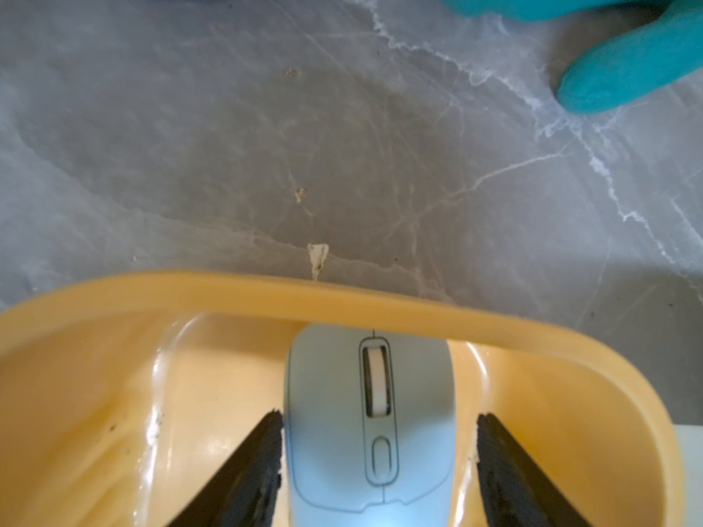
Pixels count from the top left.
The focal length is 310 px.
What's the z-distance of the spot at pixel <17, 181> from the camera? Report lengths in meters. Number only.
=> 0.106
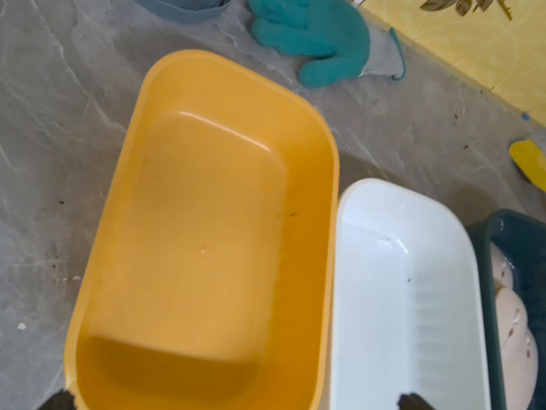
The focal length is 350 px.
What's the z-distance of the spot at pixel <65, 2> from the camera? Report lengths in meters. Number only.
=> 0.279
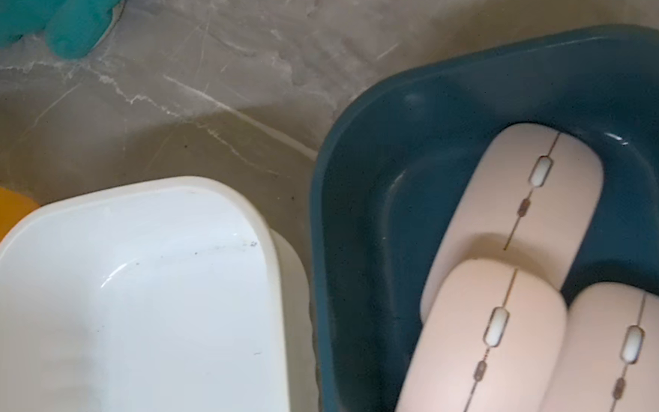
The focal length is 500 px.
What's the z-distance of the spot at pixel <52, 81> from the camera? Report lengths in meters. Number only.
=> 0.359
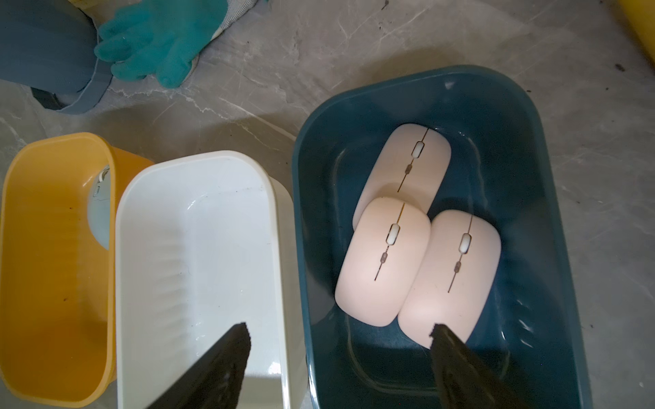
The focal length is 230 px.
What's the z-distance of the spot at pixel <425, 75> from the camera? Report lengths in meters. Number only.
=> 0.157
